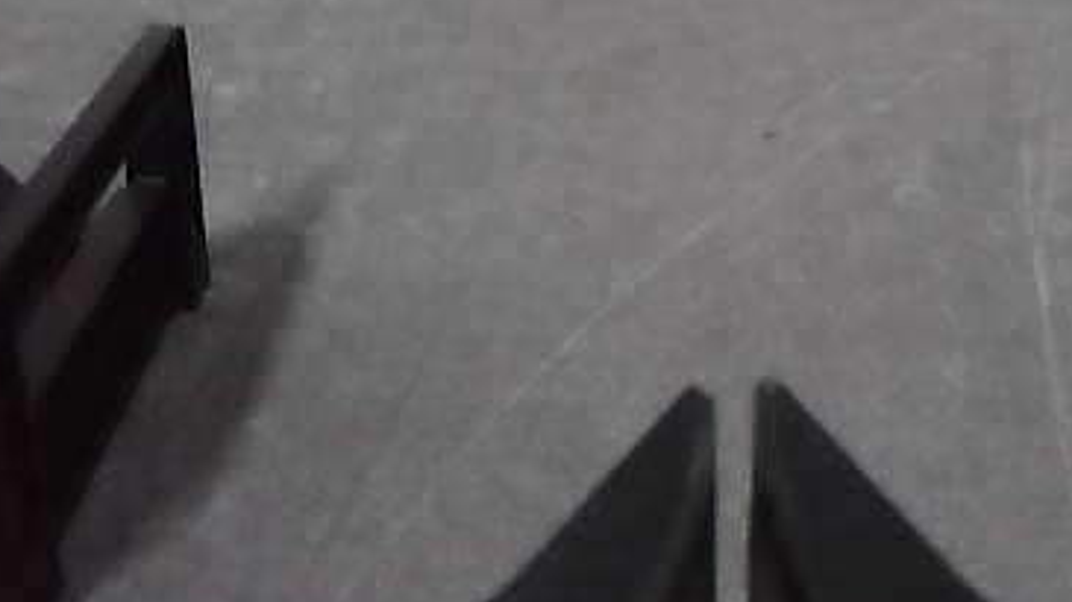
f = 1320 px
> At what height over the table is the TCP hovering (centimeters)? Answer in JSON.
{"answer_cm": 14.3}
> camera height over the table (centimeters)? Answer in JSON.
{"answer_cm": 22.6}
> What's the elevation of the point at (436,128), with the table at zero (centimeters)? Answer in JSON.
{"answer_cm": 0.0}
